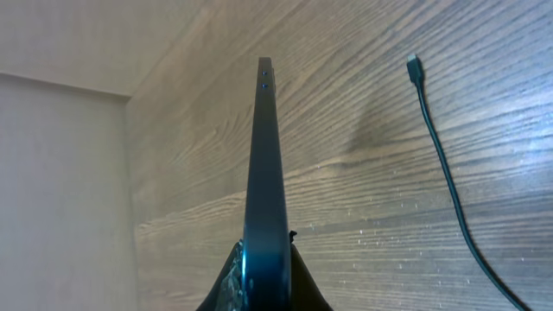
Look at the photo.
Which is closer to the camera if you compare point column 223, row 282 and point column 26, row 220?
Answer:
Point column 223, row 282.
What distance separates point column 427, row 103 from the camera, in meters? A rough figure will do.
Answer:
0.25 m.
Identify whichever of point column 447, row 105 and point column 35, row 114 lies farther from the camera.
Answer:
Point column 35, row 114.
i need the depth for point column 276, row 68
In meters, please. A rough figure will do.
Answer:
0.40 m.
